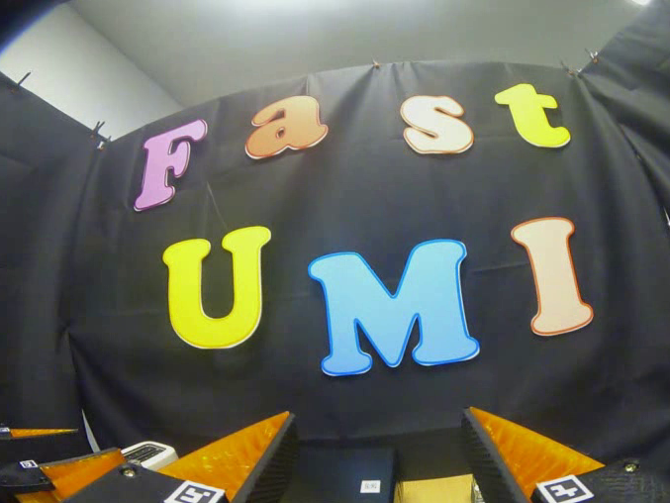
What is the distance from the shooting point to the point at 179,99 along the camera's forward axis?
2.10m

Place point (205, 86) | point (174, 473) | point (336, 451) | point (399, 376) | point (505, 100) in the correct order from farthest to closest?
point (205, 86)
point (505, 100)
point (399, 376)
point (336, 451)
point (174, 473)

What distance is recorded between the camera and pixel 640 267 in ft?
1.69

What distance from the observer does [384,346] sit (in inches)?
24.89

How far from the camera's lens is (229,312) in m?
0.71

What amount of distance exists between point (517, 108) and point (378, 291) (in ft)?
2.42

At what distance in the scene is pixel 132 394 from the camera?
0.70 m

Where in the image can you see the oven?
[336,487]

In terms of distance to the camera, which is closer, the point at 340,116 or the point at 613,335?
the point at 613,335

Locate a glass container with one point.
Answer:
[477, 500]

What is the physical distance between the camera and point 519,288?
0.61 m

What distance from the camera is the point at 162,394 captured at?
2.267ft

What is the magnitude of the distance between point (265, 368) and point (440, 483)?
0.52 m

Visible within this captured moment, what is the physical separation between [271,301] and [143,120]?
6.942 ft

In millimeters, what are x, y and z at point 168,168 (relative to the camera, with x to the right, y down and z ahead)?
(-515, -298, 852)

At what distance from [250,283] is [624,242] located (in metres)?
0.94

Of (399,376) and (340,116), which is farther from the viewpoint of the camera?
(340,116)

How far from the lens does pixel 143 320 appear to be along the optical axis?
75.2 cm

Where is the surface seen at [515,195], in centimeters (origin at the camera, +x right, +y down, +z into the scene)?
(42.8, -16.6, 67.0)
